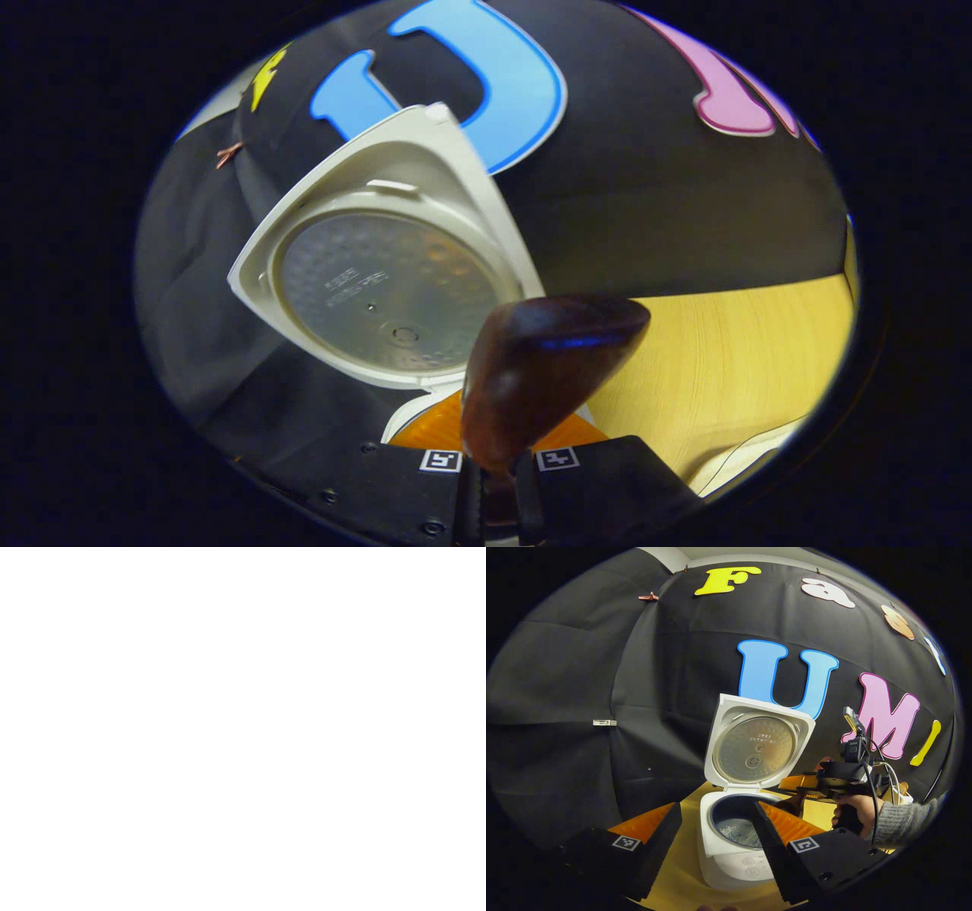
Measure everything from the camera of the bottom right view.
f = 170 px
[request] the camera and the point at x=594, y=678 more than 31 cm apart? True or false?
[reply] true
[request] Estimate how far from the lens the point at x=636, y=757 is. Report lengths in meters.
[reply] 0.635 m
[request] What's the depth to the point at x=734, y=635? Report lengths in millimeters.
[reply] 479 mm
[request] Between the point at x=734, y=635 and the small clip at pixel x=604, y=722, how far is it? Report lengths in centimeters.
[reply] 60.3 cm
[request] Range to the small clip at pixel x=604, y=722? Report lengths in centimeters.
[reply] 48.8 cm
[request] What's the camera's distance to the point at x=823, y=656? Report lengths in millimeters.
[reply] 408 mm
